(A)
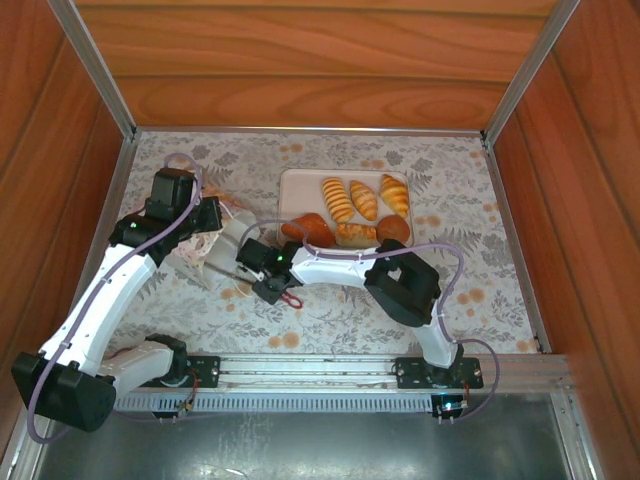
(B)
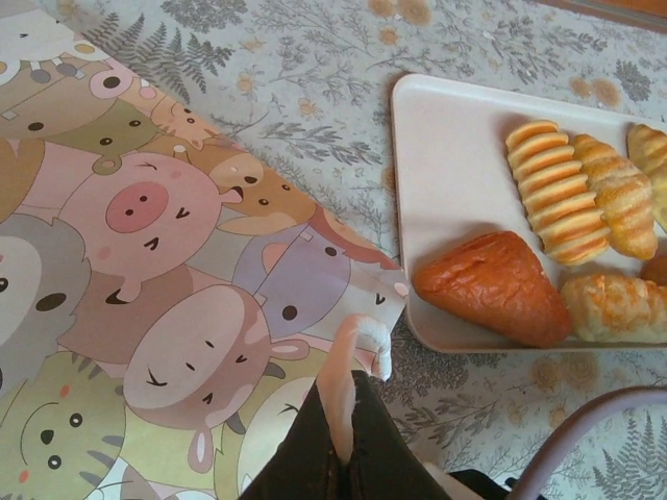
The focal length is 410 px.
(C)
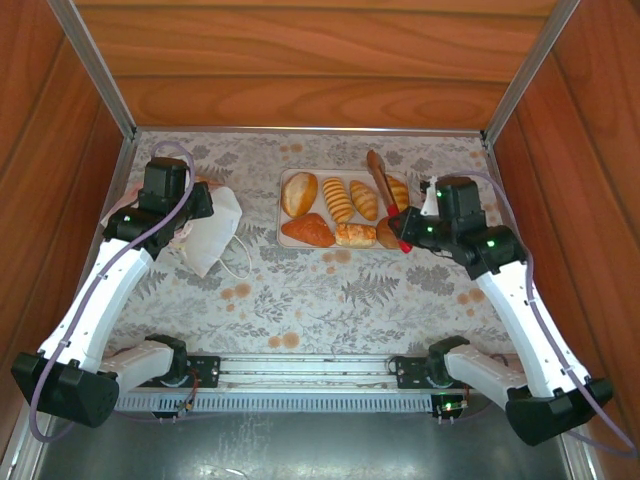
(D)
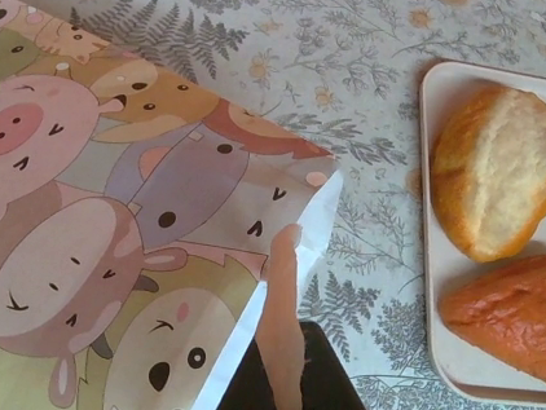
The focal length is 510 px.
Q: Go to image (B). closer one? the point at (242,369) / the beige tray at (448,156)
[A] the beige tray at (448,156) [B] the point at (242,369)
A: B
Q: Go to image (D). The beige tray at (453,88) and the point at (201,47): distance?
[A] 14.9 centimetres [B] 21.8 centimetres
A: B
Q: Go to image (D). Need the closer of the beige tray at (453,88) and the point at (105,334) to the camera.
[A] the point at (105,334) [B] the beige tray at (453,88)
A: A
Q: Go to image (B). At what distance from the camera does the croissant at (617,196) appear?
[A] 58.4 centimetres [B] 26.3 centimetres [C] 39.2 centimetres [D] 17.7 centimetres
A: C
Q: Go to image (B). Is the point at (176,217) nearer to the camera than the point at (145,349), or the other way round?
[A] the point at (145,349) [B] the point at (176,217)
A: A
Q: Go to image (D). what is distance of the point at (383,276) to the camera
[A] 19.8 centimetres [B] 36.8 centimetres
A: B
